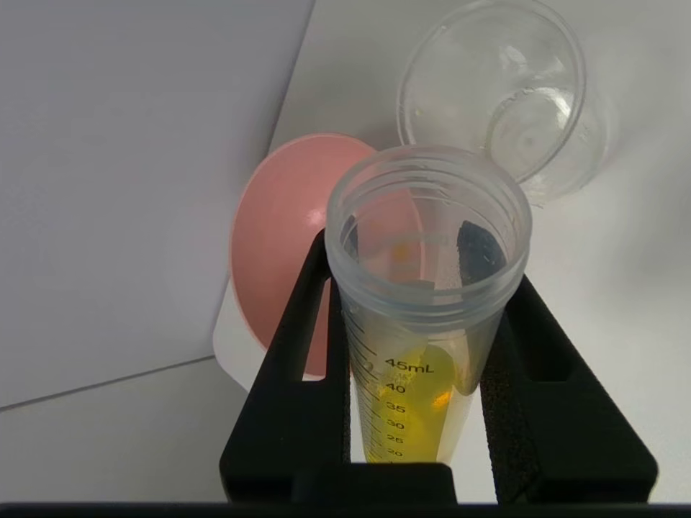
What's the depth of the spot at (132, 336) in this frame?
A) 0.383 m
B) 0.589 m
A
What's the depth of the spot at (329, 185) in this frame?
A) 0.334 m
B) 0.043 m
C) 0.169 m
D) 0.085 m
A
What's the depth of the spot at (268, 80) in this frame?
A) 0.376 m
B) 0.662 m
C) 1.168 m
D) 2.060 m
A
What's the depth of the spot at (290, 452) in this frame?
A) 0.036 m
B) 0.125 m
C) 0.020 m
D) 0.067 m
D
